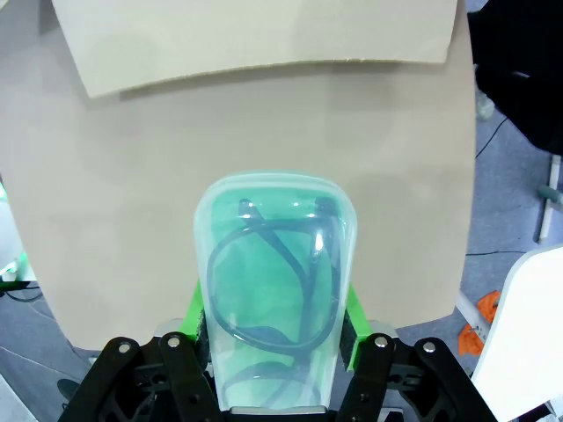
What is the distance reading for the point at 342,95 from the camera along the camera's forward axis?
11.51 inches

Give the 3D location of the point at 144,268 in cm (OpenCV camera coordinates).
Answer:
(-16.8, 6.3, 36.2)

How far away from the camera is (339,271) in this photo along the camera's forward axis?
116mm

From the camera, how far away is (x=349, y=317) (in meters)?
0.12

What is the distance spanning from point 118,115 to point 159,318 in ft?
0.86

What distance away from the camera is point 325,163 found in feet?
1.05

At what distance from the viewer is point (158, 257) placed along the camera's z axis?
35.6 centimetres

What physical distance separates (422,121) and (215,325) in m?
0.29

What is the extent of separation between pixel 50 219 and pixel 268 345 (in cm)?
36.5

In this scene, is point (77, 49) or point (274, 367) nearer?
point (274, 367)

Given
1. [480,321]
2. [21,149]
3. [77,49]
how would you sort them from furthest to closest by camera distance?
[480,321] > [21,149] > [77,49]

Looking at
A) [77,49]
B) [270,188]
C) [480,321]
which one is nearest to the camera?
[270,188]

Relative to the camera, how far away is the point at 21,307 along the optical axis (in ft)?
4.49

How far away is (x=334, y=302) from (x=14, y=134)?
0.42 metres

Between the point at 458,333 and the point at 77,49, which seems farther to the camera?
the point at 458,333

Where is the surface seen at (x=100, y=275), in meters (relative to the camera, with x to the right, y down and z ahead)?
(-0.238, 0.077, 0.365)

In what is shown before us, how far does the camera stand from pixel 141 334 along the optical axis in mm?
403

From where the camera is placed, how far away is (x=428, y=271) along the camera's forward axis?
372 mm

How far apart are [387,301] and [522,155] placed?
111.5 cm

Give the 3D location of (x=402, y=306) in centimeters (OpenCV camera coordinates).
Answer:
(16.0, 11.9, 39.1)

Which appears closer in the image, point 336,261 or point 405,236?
point 336,261

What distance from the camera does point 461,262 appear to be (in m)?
0.37

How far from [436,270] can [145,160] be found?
0.37m
